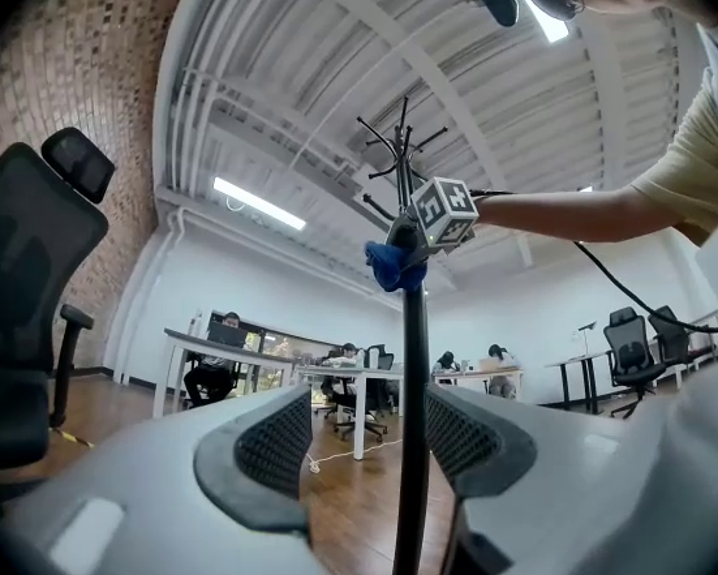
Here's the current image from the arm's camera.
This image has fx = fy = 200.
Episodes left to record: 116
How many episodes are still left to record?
116 episodes
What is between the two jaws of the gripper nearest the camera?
A black upright pole
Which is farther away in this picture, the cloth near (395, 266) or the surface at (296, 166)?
Comparing the surface at (296, 166) and the cloth near (395, 266), the more distant object is the surface at (296, 166).
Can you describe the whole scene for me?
This is a bright office-like room with a white ribbed ceiling, a wood-look floor and a brick wall on the left. Several people sit at white desks in the background, with black office chairs around the room. In the foreground, someone reaches in from the right toward a tall stand, near a cube covered in black-and-white markers.
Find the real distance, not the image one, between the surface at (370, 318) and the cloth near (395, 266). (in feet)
Between the surface at (370, 318) and the cloth near (395, 266), the distance is 15.1 feet.
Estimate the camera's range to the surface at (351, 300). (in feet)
The z-distance from the camera to the surface at (351, 300) is 15.0 feet.
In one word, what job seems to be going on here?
Cleaning
